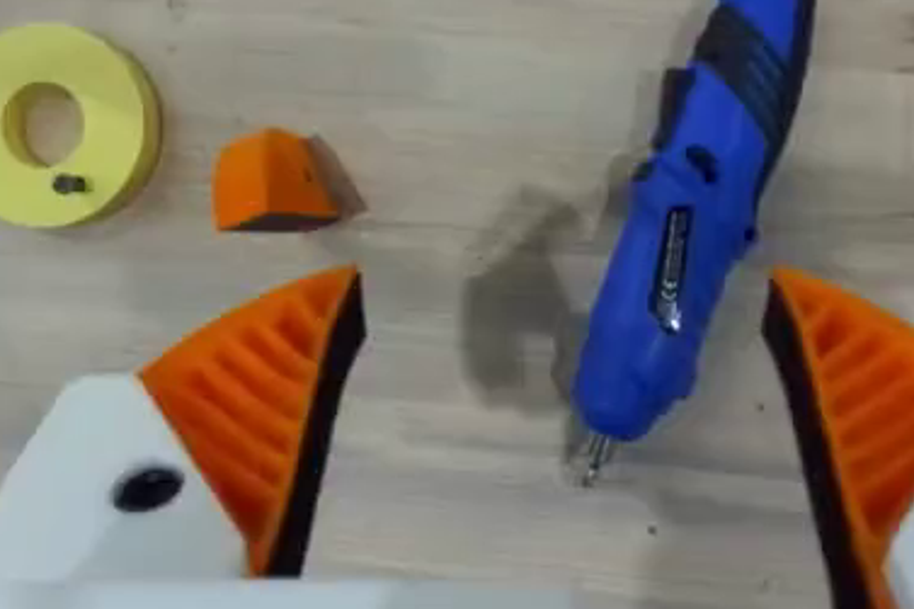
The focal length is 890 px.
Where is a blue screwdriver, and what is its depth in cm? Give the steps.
Pixel: (728, 95)
Edge pixels: (632, 205), (750, 242)
Apparent size = sqrt((750 - 632)**2 + (242 - 205)**2) = 124 px
Real size ~ 5.0 cm
Depth = focal length * real size / apparent size = 890 * 5.0 / 124 = 35.9 cm
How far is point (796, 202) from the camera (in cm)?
38.8
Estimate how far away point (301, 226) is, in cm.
37.7
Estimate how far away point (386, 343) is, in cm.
39.4
